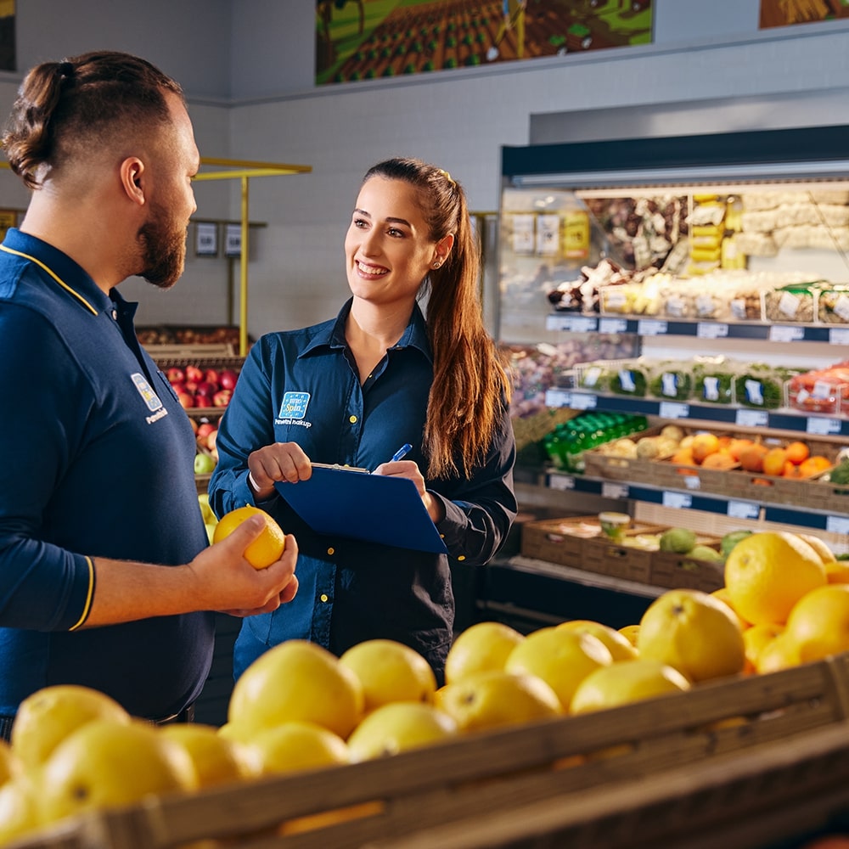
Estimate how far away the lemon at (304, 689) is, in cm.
105.2
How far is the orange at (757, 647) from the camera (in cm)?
140.9
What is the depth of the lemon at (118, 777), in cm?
80.8
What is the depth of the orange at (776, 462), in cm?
469.9
